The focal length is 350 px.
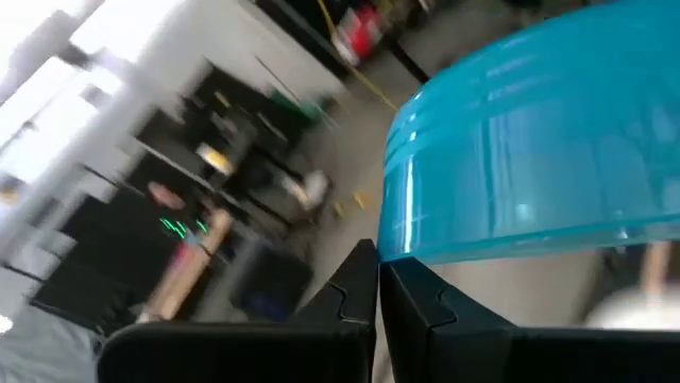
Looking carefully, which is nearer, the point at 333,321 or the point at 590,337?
the point at 590,337

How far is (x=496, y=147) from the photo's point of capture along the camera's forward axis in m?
0.073

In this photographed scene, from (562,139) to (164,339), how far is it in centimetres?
7.4

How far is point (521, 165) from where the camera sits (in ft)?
0.230

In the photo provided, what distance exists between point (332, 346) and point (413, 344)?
38 mm

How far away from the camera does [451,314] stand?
0.062 meters

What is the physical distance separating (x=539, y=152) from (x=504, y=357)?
0.047 metres

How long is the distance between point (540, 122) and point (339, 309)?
55 mm

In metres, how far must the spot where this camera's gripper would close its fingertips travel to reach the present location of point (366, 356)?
0.073

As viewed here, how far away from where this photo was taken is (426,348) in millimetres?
61

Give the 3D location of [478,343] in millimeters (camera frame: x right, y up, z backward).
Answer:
(17, -18, -43)

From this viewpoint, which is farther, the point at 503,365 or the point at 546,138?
the point at 546,138

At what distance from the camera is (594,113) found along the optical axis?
0.215 ft

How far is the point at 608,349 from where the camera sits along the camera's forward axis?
35 millimetres

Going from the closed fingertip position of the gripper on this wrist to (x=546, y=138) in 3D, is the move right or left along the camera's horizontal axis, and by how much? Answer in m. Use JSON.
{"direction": "right", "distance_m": 0.031}

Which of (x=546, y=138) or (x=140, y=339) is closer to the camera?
(x=140, y=339)

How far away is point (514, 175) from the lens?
0.231 feet

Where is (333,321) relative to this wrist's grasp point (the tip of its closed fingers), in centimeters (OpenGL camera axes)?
(-1.2, -0.3, 5.1)

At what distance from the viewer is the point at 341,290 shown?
70 millimetres

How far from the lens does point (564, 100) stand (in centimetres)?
6.8

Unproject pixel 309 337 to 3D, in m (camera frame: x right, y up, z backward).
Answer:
(-0.003, -0.014, -0.035)

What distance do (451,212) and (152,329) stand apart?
61mm

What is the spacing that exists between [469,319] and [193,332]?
4.5cm

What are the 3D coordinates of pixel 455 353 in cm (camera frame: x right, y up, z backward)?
(1.6, -2.3, -4.9)
